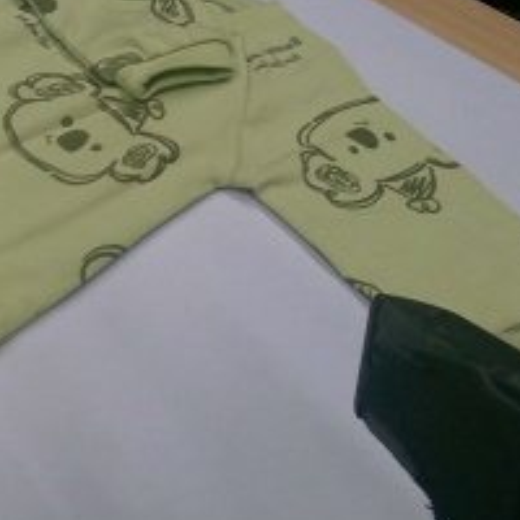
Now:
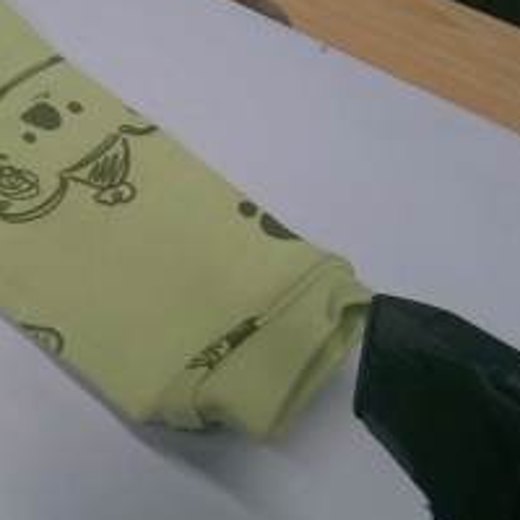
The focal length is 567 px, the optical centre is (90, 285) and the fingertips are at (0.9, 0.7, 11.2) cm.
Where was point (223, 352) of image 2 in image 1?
out of view
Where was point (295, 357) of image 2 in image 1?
out of view
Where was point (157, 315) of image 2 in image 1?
[459, 298]
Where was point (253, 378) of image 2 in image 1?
out of view
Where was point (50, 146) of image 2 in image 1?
[369, 160]
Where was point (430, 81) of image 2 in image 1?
out of view
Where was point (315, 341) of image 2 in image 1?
out of view
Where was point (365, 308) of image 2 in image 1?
out of view
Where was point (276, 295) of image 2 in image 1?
out of view
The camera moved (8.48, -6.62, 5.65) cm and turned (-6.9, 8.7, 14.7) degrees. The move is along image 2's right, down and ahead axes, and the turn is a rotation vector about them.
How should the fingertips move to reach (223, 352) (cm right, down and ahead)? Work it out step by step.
Match in image 1: out of view, so can't triangulate
Depth by eye: about 16.2 cm
Right of the camera = (x - centre x) * depth / focal length = (223 - 90) * 16.2 / 567 = 3.8 cm
Down from the camera = (y - centre y) * depth / focal length = (352 - 285) * 16.2 / 567 = 1.9 cm
Offset = (right, down, depth) - fingertips = (3.8, 1.9, 16.2) - (0.9, 0.7, 11.2) = (2.9, 1.2, 5.0) cm
If I closed now, would that point be between the fingertips? no
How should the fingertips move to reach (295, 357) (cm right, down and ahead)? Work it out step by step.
Match in image 1: out of view, so can't triangulate
Depth by eye: about 15.5 cm
Right of the camera = (x - centre x) * depth / focal length = (295 - 90) * 15.5 / 567 = 5.6 cm
Down from the camera = (y - centre y) * depth / focal length = (357 - 285) * 15.5 / 567 = 2.0 cm
Offset = (right, down, depth) - fingertips = (5.6, 2.0, 15.5) - (0.9, 0.7, 11.2) = (4.7, 1.3, 4.3) cm
If I closed now, would that point be between the fingertips? no
